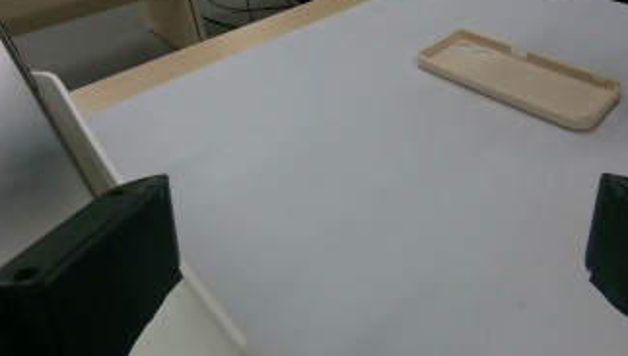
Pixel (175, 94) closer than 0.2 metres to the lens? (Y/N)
N
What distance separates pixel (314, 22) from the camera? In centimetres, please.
49 centimetres
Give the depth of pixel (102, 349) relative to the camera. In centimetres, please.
7 centimetres
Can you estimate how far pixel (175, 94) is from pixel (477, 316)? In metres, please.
0.32 metres
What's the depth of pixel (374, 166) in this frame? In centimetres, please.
31 centimetres
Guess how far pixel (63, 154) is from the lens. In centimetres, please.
26 centimetres
